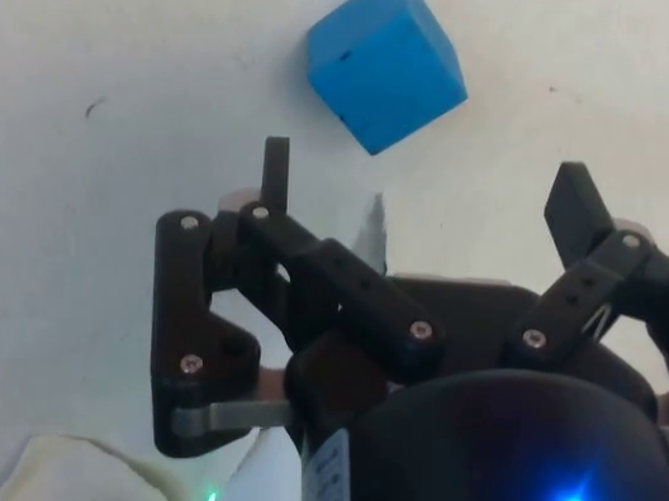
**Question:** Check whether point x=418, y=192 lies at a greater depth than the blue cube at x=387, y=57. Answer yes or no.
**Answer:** yes

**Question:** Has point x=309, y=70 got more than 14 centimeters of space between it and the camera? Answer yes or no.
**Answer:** yes

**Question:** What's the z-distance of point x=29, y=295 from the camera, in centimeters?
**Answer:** That's 47 centimeters.

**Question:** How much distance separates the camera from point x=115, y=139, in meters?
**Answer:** 0.40 meters, roughly.

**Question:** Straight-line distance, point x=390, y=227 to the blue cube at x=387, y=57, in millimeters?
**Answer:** I get 134 millimeters.

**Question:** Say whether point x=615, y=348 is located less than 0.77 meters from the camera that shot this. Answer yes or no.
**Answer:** yes

